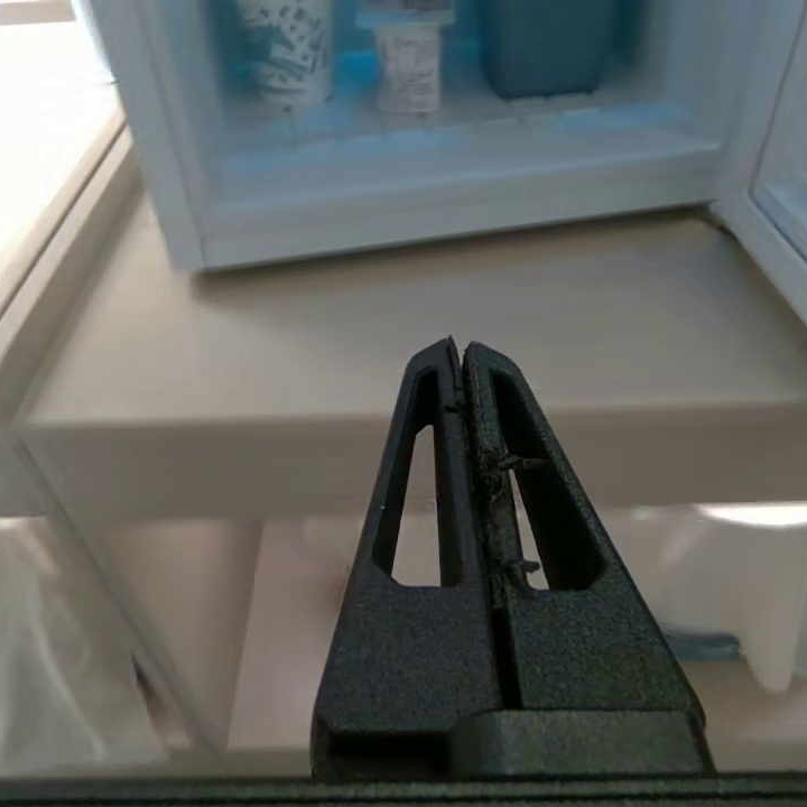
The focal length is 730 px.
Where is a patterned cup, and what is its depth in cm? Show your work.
Location: (286, 49)
Endpoints: (253, 54), (328, 54)
Size in the image = 328 - 253 = 75 px
True size ≈ 5.1 cm
Depth = focal length · true size / size in the image = 730 · 5.1 / 75 = 49.6 cm
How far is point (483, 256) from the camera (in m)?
0.468
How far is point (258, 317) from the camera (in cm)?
43.6
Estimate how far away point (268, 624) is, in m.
0.830
